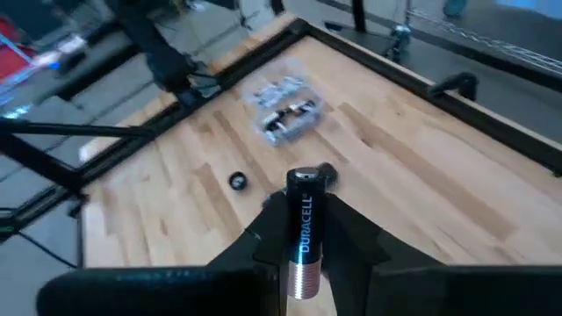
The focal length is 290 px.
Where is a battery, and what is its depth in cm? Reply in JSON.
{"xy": [303, 237], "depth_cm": 9.3}
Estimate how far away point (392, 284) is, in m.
0.051
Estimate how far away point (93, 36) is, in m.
0.950
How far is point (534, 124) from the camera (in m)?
1.113
